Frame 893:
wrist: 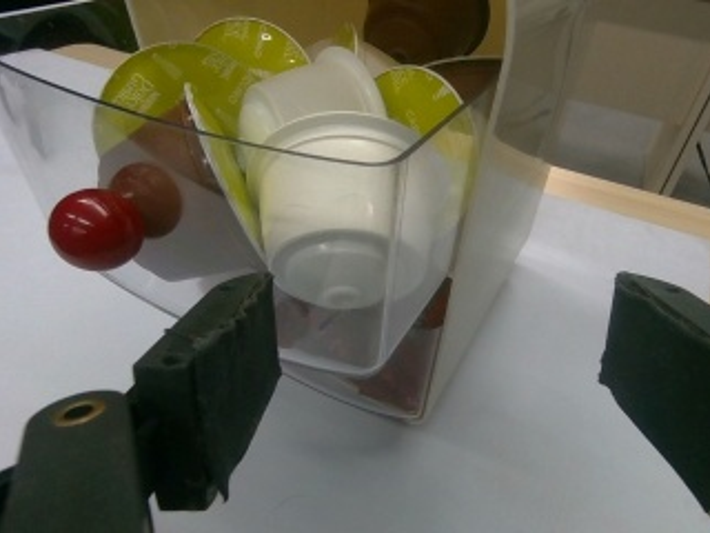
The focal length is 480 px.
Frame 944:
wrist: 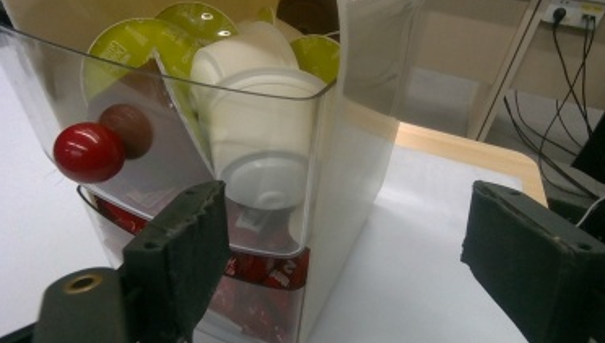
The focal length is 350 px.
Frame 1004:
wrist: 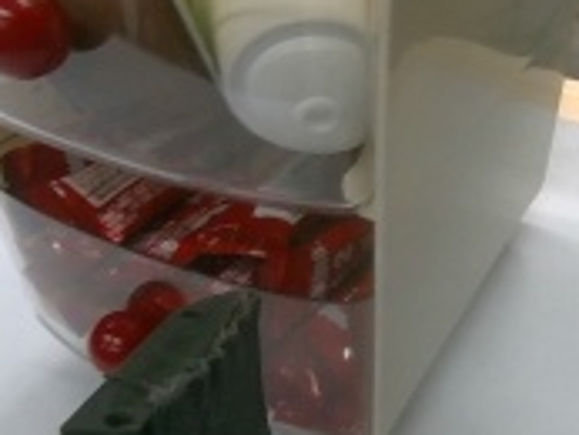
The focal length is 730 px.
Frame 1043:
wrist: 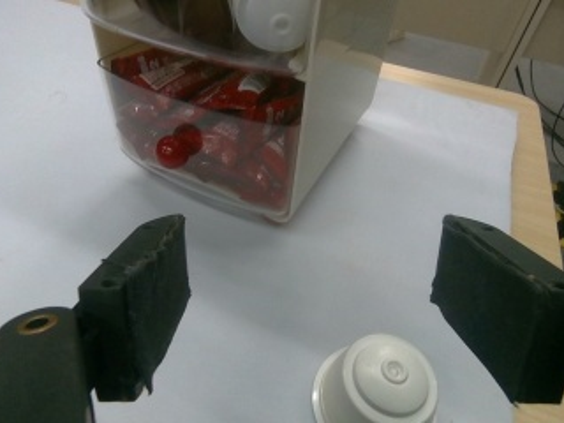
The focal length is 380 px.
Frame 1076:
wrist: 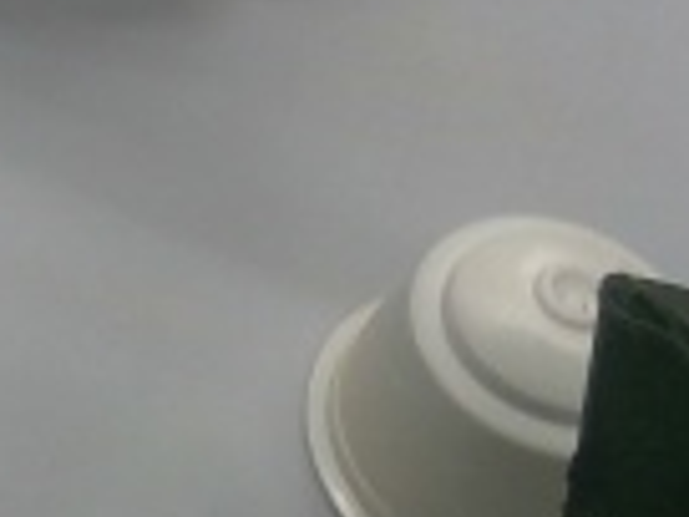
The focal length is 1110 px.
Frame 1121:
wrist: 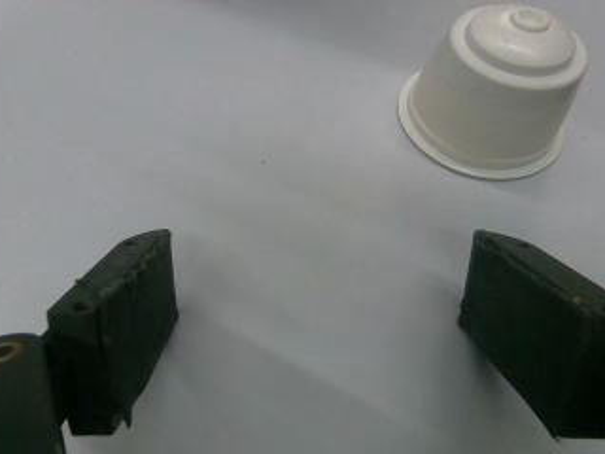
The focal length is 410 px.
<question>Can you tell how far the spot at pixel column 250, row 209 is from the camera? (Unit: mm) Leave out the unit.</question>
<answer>120</answer>
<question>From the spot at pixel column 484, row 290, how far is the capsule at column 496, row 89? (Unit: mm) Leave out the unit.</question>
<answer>57</answer>
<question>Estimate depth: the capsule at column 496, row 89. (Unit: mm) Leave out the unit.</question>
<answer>109</answer>
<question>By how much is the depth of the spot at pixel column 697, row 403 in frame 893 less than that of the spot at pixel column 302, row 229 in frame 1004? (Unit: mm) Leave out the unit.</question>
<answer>113</answer>
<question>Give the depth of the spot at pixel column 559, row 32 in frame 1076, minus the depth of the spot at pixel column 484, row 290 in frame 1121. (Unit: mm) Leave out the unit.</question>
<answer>148</answer>
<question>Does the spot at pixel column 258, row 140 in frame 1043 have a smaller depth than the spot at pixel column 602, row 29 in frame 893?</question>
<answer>Yes</answer>
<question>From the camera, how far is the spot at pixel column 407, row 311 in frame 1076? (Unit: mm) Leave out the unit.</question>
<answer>145</answer>
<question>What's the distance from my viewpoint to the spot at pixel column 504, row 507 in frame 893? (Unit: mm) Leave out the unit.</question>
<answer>196</answer>
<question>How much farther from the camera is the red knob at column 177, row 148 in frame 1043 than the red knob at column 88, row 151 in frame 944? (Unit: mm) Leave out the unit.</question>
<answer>96</answer>
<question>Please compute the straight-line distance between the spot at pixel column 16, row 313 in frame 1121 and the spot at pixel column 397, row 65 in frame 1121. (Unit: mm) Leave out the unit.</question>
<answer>146</answer>
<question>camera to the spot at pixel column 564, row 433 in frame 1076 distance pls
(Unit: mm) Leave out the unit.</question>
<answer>136</answer>
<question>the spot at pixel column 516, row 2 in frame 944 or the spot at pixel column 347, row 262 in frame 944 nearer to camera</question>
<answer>spot at pixel column 347, row 262 in frame 944</answer>
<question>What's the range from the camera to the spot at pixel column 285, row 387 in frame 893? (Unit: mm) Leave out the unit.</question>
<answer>239</answer>
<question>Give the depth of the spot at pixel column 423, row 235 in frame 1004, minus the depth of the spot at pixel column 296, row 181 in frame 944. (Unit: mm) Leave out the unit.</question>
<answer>77</answer>
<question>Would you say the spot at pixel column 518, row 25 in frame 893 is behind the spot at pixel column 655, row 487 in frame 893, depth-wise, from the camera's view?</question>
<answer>No</answer>
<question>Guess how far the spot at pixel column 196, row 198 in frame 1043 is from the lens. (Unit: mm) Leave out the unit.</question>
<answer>250</answer>
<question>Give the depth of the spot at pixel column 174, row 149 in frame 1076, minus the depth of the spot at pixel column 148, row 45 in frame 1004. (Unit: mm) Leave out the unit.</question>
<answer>38</answer>
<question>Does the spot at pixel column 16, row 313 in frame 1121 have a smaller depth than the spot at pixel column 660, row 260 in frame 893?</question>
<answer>Yes</answer>
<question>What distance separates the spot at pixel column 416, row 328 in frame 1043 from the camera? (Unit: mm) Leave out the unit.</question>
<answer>197</answer>
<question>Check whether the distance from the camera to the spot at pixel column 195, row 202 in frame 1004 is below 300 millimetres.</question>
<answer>Yes</answer>
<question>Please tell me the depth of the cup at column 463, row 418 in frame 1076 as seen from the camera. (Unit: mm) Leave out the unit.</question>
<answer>136</answer>
